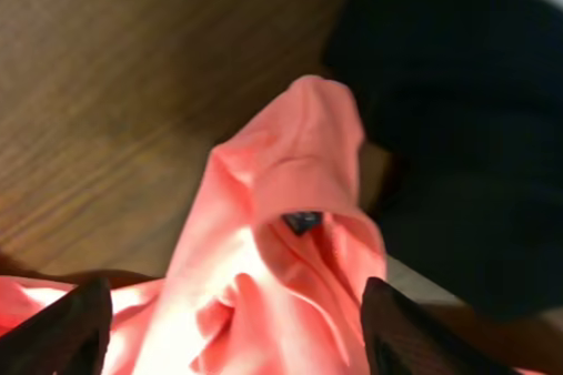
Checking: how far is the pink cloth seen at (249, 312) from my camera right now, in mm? ~139 mm.
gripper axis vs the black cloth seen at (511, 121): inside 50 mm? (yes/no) No.
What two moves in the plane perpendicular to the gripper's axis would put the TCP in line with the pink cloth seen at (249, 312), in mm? 4 mm right and 36 mm down.
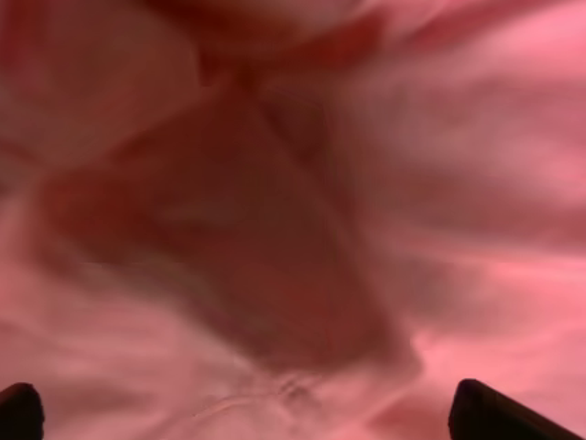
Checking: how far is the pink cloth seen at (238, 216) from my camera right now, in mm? ~132 mm.
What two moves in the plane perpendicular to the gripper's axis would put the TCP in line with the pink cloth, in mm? 1 mm right and 22 mm up.
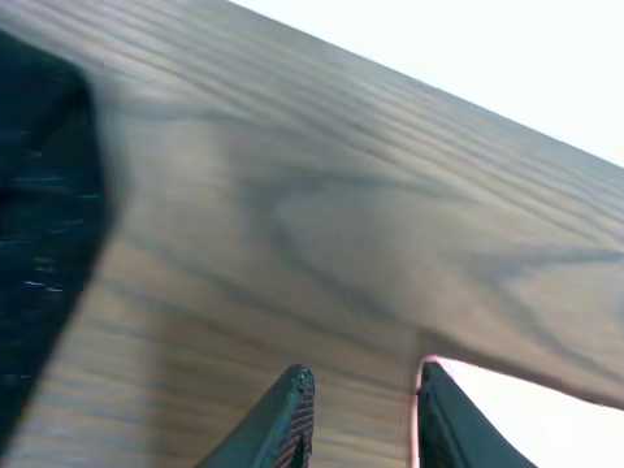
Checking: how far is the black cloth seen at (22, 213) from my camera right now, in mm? ~122 mm.
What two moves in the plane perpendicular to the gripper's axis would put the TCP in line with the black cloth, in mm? 97 mm left and 24 mm up.
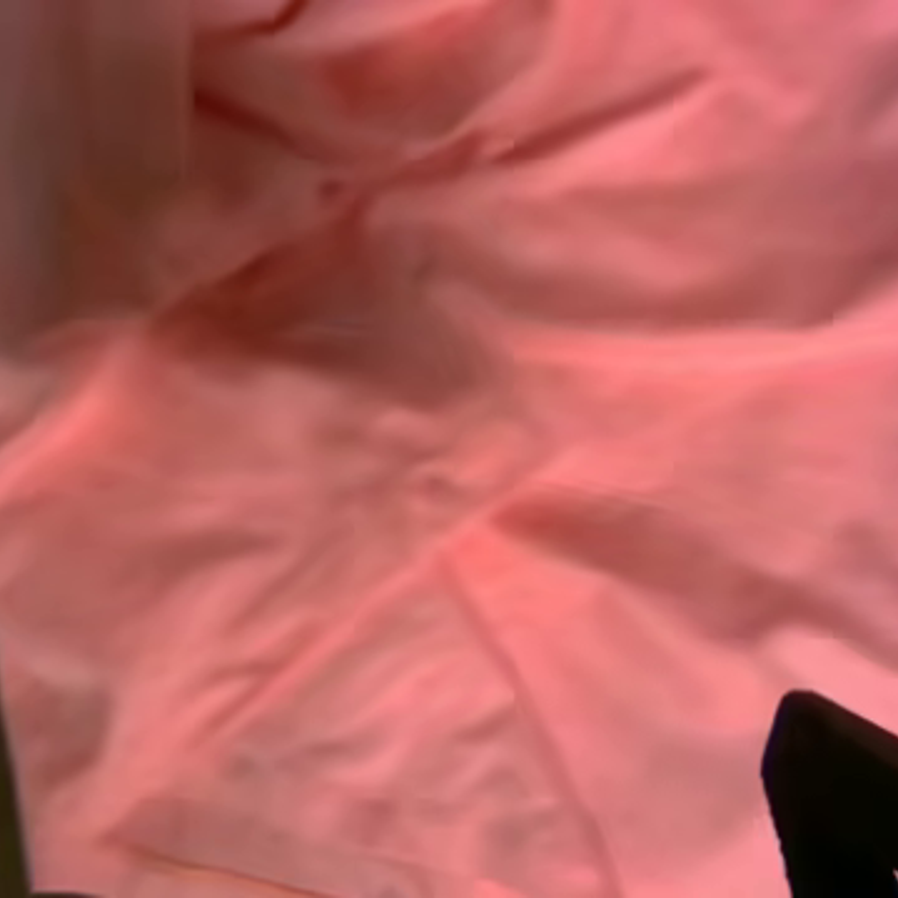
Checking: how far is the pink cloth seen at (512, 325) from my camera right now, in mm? ~235 mm.
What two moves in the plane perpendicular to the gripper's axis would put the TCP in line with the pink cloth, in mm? 44 mm right and 1 mm up.
